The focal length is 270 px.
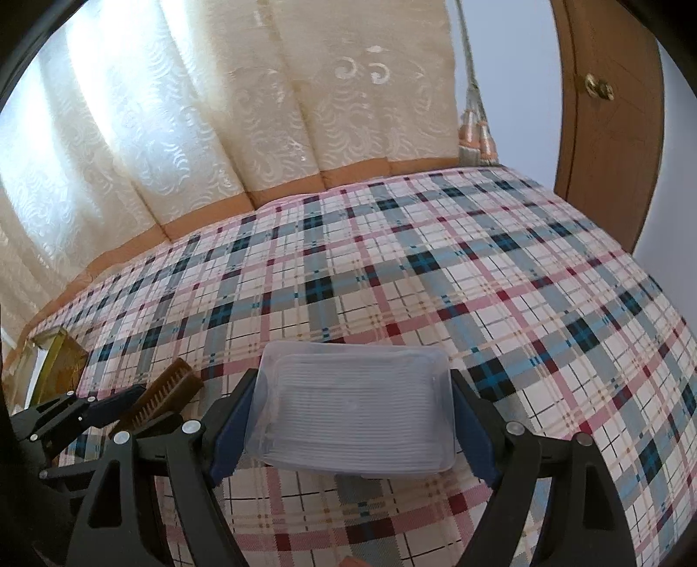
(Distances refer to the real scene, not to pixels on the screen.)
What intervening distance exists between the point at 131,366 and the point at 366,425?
8.72 inches

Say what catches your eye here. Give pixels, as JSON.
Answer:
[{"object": "clear plastic container", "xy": [353, 410]}]

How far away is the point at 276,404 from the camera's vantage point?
0.328 feet

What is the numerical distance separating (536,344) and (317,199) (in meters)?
0.280

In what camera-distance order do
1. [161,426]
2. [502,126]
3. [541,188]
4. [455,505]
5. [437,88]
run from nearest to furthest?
[455,505] < [161,426] < [437,88] < [541,188] < [502,126]

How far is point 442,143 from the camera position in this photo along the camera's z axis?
313mm

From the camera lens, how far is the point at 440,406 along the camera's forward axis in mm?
94

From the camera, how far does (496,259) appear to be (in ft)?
0.633

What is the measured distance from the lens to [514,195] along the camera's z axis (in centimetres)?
26.4

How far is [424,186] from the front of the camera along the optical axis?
0.298 meters

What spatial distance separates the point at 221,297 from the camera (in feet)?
0.708

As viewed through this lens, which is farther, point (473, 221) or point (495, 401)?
point (473, 221)

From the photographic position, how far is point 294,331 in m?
0.176

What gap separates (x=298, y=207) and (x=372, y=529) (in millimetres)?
315

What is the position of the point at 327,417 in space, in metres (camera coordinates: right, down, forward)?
(-0.009, 0.045, 0.096)

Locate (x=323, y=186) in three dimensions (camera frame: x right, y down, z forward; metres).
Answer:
(-0.038, -0.149, 0.330)

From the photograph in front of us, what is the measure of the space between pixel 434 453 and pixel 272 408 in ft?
0.216

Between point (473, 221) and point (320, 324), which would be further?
point (473, 221)
